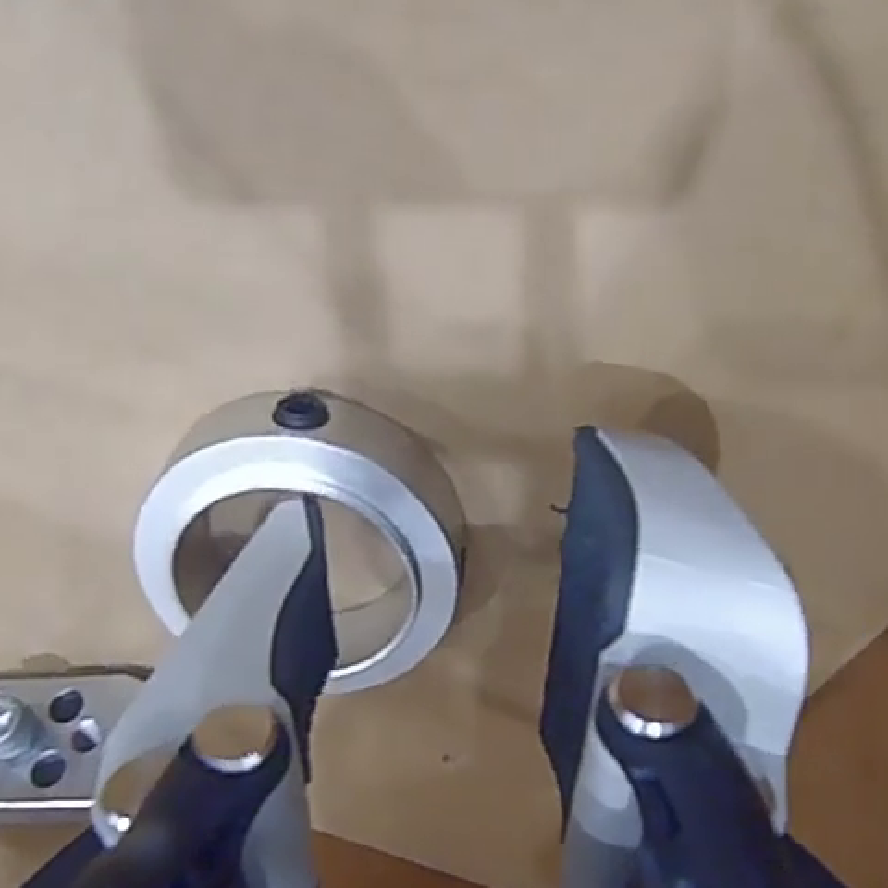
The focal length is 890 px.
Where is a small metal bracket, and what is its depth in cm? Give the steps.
Pixel: (26, 740)
Endpoints: (39, 671), (44, 824)
Span in pixels = sqrt((44 - 39)**2 + (824 - 671)**2) = 153 px
Physical span ~ 2.8 cm
Depth = focal length * physical span / span in pixels = 890 * 2.8 / 153 = 16.3 cm
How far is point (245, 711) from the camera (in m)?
0.086
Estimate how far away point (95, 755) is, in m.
0.155
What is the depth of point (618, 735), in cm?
7.9
